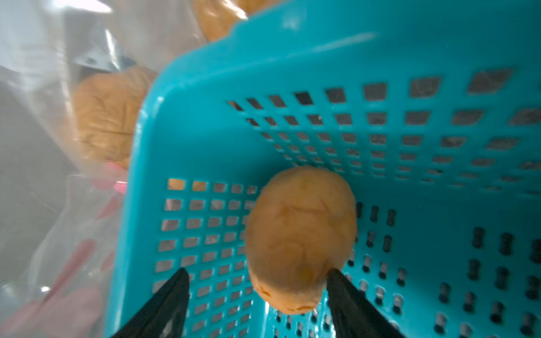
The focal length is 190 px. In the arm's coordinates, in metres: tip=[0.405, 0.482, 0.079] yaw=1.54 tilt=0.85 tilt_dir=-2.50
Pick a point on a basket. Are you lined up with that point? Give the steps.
Basket: at (391, 93)
Going straight down, the gripper lands at: (271, 272)
Offset right in the picture ≈ 0.059 m
Offset up in the picture ≈ 0.063 m
Picture right, in the arm's axes = (cos(yaw), sin(yaw)) = (cos(1.54), sin(1.54)) = (0.031, 1.000)
Picture up, in the arm's axes = (-sin(yaw), cos(yaw)) = (-1.000, 0.031)
Move = offset right × picture right + offset up × picture up = 0.059 × (0.031, 1.000) + 0.063 × (-1.000, 0.031) = (-0.061, 0.061) m
Goal = tip + move = (0.405, 0.482) + (-0.061, 0.061) = (0.344, 0.543) m
Length of the move = √((-0.061)² + 0.061²) = 0.086 m
Lined up (within 0.02 m)? 0.086 ≥ 0.02, so no
